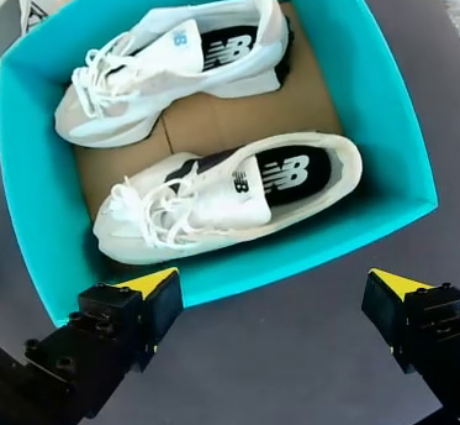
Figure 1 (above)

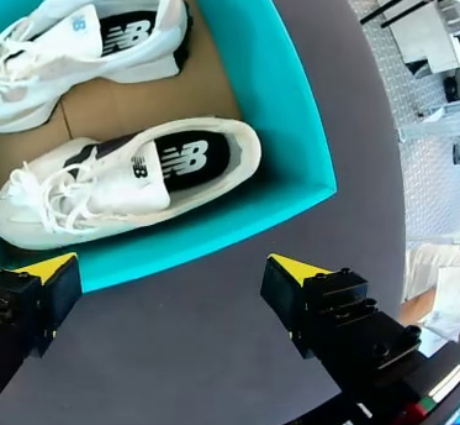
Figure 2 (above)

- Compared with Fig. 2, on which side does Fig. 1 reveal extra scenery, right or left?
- Left
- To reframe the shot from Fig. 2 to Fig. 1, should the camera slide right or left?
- Left
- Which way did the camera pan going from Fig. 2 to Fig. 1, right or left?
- Left
